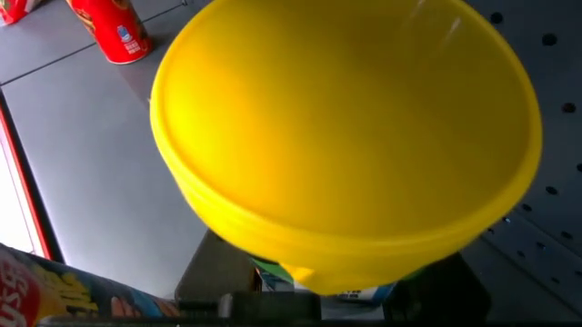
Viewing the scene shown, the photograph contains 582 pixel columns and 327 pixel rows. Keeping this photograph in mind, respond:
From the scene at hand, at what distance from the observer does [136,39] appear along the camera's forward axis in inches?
14.56

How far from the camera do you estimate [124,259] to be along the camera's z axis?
250mm

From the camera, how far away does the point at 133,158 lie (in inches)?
12.25

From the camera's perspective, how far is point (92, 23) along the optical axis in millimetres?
334

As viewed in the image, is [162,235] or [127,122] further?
[127,122]

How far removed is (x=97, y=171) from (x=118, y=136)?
0.046 metres

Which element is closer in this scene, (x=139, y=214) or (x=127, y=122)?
(x=139, y=214)

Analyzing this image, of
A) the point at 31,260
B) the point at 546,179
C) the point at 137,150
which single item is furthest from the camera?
the point at 137,150

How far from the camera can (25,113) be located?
1.189 ft

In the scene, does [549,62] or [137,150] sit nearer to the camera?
[549,62]

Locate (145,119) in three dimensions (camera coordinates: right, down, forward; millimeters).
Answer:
(-166, -54, 342)

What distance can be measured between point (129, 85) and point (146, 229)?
212 mm

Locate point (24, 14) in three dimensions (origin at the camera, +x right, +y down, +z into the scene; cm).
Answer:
(-45.0, -26.0, 50.6)

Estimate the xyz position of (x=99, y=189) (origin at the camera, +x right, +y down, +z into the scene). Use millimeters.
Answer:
(-186, 23, 292)

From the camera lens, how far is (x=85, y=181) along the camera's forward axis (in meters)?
0.299

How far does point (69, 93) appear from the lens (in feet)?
1.248

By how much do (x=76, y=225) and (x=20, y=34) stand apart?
0.411m

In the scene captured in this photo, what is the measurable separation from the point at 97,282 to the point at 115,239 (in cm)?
13.7

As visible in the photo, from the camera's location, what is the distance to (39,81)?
400 mm

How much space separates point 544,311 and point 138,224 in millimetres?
322

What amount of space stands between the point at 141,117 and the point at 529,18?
351 mm

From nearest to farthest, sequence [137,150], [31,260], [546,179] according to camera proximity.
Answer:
[31,260], [546,179], [137,150]

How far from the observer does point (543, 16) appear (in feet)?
0.427
